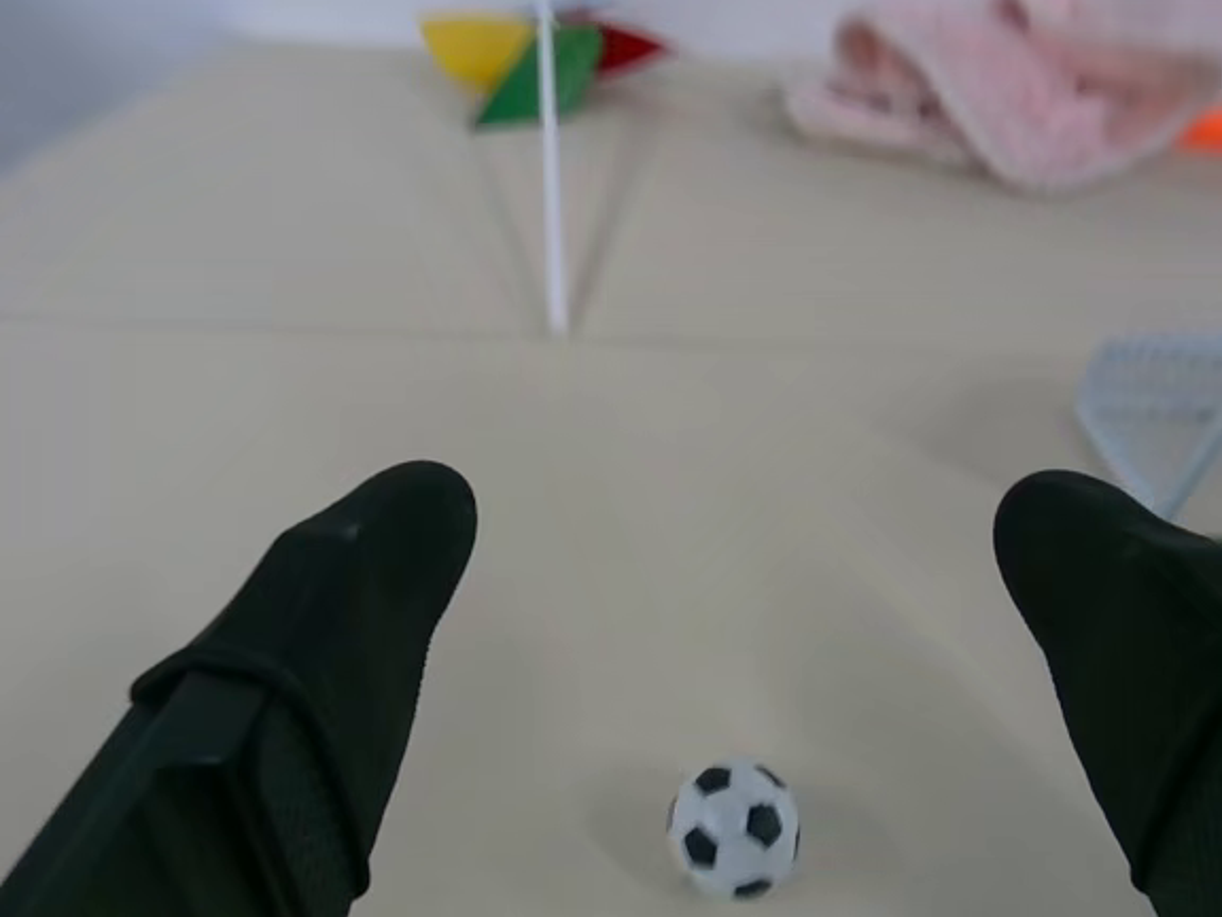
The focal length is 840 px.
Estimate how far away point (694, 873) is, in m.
0.145
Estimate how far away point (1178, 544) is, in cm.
7.6
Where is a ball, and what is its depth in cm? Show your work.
Location: (737, 826)
Edges: (732, 763), (732, 898)
Size in the image = 898 - 763 = 135 px
Actual size ≈ 2.3 cm
Depth = focal length × actual size / size in the image = 840 × 2.3 / 135 = 14.3 cm
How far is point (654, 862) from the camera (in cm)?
14.6
